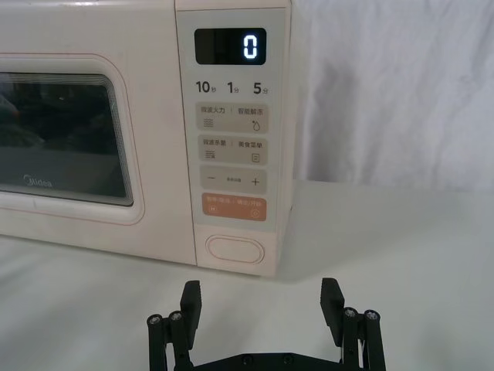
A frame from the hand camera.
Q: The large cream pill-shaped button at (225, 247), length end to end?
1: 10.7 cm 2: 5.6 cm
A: 2
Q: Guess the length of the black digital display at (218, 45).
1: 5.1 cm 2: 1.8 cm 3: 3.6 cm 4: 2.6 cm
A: 1
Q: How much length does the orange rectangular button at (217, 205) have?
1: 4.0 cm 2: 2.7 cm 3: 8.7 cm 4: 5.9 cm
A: 4
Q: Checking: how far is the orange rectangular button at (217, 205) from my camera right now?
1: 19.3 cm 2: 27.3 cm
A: 2
